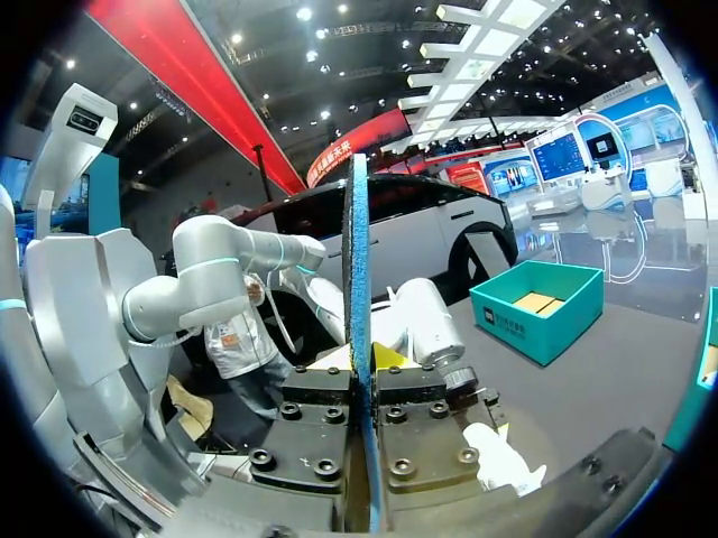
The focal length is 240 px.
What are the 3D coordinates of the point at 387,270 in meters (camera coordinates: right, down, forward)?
(0.270, 0.140, 2.738)

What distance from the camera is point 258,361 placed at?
1110mm

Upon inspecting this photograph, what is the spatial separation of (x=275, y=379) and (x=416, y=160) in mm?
6544

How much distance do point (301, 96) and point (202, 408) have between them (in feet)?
20.242

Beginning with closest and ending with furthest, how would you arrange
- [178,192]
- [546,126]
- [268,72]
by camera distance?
[268,72] < [178,192] < [546,126]

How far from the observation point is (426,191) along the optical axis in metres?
2.737

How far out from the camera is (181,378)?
2706 millimetres

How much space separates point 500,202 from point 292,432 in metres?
3.422

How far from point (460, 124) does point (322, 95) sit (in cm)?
424.1

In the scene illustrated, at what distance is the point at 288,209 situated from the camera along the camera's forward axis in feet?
8.996

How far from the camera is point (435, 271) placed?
2779 mm

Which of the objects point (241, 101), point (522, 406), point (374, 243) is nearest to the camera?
point (522, 406)

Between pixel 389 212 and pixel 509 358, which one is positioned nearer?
pixel 509 358

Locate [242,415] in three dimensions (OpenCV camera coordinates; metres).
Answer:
(-1.201, 1.556, 1.754)

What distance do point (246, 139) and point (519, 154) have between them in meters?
7.996

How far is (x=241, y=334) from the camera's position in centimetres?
109.6

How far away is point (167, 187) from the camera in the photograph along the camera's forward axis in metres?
4.878

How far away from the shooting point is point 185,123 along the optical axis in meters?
3.725

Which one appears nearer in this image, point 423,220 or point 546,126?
point 423,220

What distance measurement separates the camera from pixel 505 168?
593.7 cm

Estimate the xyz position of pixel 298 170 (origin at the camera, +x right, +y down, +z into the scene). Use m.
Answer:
(-1.913, -2.574, 6.492)

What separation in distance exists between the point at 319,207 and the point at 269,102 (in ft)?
13.156
